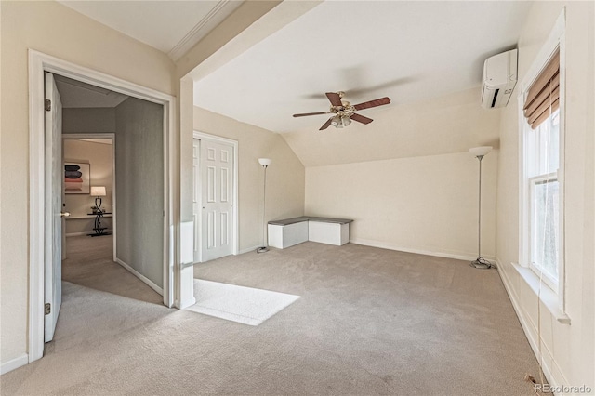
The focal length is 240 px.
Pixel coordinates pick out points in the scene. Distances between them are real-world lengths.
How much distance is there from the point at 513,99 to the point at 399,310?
8.31 ft

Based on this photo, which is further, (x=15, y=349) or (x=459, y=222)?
(x=459, y=222)

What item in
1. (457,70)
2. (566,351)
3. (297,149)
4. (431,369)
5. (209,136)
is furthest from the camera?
(297,149)

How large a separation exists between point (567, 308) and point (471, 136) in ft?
11.3

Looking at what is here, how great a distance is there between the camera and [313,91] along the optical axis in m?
3.25

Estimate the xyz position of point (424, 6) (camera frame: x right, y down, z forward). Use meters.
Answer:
(0.95, -1.43, 1.78)

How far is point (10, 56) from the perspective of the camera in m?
1.55

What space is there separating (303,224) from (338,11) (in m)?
4.22

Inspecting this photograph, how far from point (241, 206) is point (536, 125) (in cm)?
405

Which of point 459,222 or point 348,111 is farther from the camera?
point 459,222

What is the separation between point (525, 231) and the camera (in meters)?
2.10

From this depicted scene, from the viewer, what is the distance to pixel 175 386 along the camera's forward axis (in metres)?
1.43

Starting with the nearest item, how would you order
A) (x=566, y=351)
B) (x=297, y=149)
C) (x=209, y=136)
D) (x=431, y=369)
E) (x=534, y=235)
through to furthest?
(x=566, y=351)
(x=431, y=369)
(x=534, y=235)
(x=209, y=136)
(x=297, y=149)

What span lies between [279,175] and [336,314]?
11.8ft

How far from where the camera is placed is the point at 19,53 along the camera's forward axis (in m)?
1.59

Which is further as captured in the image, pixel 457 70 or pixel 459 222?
pixel 459 222

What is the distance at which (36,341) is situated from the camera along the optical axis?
1652mm

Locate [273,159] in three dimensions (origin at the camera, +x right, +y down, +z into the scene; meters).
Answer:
(-0.52, -0.85, 5.23)

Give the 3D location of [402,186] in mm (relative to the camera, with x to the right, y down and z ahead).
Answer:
(2176, -242, 4969)

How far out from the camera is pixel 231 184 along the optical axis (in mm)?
4422

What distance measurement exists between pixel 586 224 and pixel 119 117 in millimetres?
5005

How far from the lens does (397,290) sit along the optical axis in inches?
113

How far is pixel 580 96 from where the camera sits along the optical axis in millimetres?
1124
